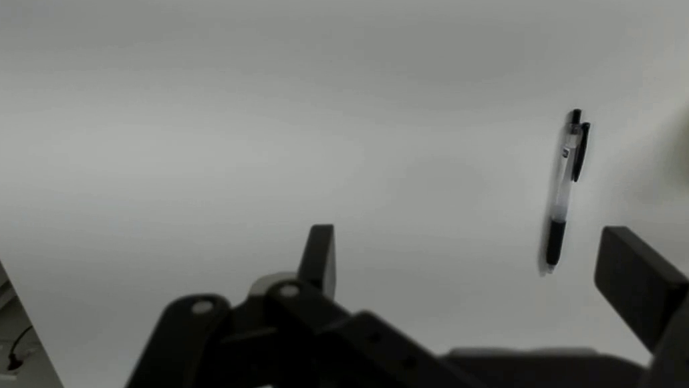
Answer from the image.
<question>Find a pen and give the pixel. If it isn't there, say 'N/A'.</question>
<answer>x=562, y=192</answer>
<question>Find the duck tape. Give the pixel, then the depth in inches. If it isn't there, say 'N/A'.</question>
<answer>N/A</answer>
